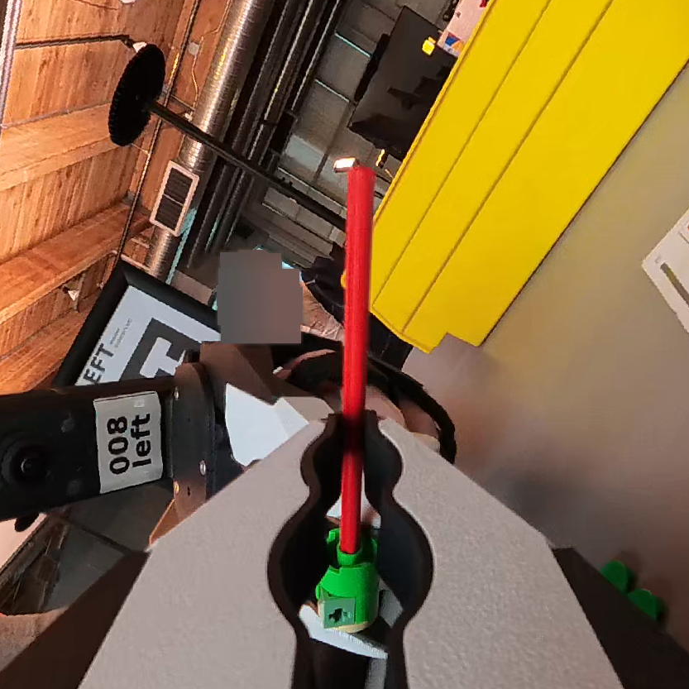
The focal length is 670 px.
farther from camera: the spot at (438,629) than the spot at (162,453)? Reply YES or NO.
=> NO
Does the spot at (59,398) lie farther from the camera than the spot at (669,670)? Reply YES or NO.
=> YES
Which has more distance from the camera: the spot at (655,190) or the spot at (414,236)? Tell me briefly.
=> The spot at (414,236).
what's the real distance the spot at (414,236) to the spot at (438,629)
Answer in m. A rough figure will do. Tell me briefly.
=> About 0.36 m apart.
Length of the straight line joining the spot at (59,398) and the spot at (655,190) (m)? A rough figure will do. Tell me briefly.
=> About 0.26 m apart.
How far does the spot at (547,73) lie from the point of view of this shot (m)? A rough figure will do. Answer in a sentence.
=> The camera is 0.38 m from the spot at (547,73).
